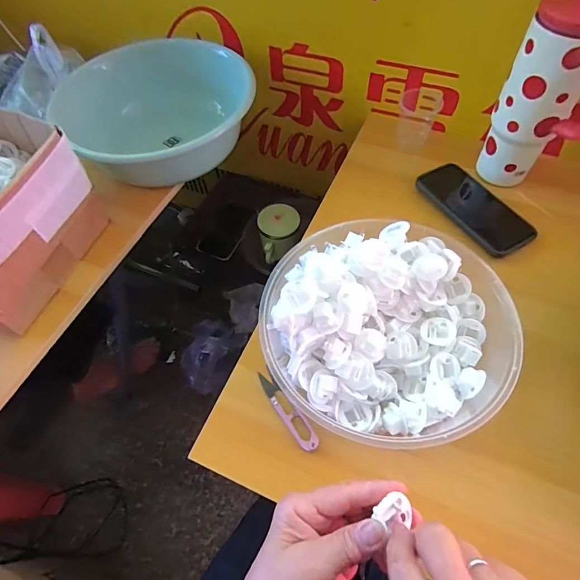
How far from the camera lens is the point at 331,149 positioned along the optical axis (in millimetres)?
774

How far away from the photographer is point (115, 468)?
90.5cm

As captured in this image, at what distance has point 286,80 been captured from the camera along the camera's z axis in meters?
0.69

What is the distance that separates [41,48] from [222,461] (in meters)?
0.70

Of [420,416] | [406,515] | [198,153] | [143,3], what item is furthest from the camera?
[143,3]

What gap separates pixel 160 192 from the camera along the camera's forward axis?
1.978 feet

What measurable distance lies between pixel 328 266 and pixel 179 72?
511 millimetres

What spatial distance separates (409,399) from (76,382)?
76.0 cm

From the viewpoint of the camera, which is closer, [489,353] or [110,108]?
[489,353]

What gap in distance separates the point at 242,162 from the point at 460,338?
62.0 centimetres

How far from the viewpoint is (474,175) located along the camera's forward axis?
0.58 m

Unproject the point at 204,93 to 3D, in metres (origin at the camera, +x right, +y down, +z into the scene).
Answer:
(-0.157, -0.360, 0.717)

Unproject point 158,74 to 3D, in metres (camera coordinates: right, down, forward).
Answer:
(-0.224, -0.368, 0.668)

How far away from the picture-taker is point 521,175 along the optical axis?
0.55 metres

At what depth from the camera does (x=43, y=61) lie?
2.113ft

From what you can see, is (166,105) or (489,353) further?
(166,105)

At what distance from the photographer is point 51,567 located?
629mm

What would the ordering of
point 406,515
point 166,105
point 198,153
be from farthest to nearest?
point 166,105 → point 198,153 → point 406,515

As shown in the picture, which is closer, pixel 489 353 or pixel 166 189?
pixel 489 353

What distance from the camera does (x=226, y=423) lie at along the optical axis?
442 mm

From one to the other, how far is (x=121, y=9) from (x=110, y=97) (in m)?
0.66

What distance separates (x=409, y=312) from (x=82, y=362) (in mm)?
747

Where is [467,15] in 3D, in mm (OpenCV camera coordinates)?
(328, -505, 721)
